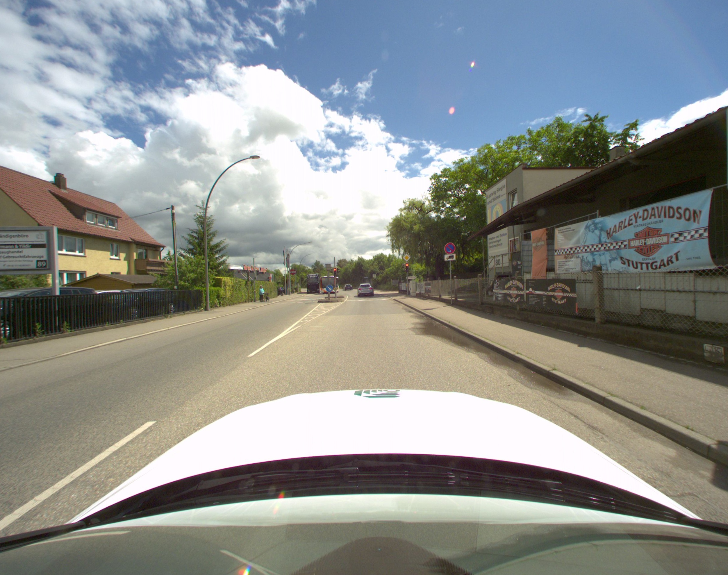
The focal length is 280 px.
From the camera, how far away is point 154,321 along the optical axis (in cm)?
1360

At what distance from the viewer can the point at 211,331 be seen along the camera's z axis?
10.3 metres

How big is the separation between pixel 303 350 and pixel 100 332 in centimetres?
927

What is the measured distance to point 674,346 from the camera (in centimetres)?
442

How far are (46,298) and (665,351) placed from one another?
1579cm

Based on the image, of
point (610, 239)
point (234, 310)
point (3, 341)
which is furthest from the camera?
point (234, 310)

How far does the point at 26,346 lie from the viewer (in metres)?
8.33

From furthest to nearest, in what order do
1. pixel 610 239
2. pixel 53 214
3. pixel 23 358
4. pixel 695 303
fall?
pixel 53 214 > pixel 23 358 > pixel 610 239 > pixel 695 303

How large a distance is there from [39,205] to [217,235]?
12.2m

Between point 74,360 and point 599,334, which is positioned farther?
point 74,360

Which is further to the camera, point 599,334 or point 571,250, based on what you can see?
point 571,250

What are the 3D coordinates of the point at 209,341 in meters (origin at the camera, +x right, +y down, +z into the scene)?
(-4.41, 1.51, 8.26)

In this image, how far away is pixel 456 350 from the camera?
6101 millimetres

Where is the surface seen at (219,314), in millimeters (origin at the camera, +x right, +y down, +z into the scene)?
(-8486, 1550, 16903)

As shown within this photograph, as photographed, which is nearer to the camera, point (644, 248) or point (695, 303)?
point (695, 303)

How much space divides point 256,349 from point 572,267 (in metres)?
8.86

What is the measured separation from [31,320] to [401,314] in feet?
41.0

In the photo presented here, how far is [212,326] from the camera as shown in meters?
11.7

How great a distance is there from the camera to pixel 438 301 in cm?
1742

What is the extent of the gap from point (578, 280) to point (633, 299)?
1649 mm

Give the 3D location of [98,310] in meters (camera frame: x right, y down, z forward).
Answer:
(-9.93, 0.85, 10.93)

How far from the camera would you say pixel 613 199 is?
36.0ft

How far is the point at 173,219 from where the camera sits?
59.2ft
